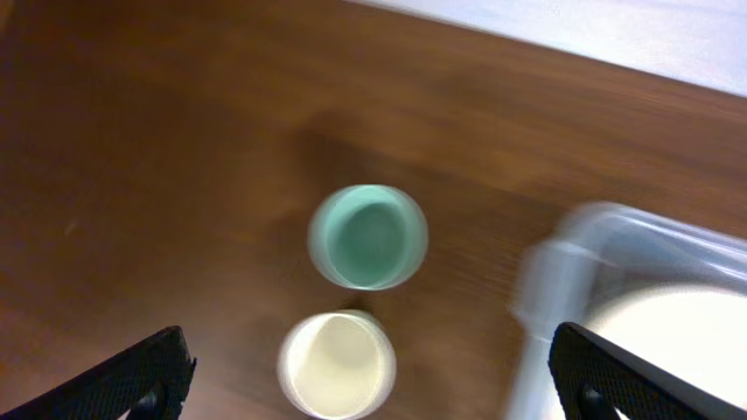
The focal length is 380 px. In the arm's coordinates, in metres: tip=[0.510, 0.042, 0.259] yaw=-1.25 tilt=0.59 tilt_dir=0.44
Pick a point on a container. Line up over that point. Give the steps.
Container: pixel (619, 251)
Going straight down, the gripper lands at: (396, 282)
Gap right in the image ≈ 0.203 m
Gap up in the image ≈ 0.031 m
Image right, in the arm's axes = (cos(yaw), sin(yaw)) = (cos(-1.25), sin(-1.25)) = (0.315, -0.949)
Image up, in the arm's axes = (-sin(yaw), cos(yaw)) = (0.949, 0.315)
Move = gap right × image right + gap up × image up = 0.203 × (0.315, -0.949) + 0.031 × (0.949, 0.315) = (0.093, -0.183) m
New position = tip + move = (0.510, 0.042) + (0.093, -0.183) = (0.603, -0.141) m
Length of the move = √(0.093² + (-0.183)²) = 0.205 m
Lined up before moving (within 0.02 m)? 0.205 ≥ 0.02, so no
